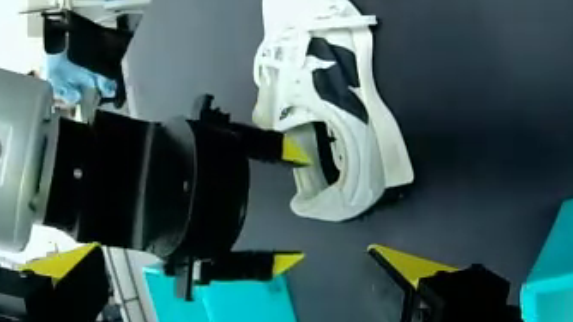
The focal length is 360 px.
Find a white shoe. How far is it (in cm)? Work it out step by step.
Position in the image: (313, 64)
Opposite edges: (255, 110), (373, 81)
Size in the image = √((373 − 255)² + (110 − 81)²) = 122 px
Actual size ≈ 12.6 cm
Distance from the camera = focal length × actual size / size in the image = 360 × 12.6 / 122 = 37.2 cm
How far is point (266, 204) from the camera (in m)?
0.560
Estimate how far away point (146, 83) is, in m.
0.998
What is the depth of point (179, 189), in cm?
15.9
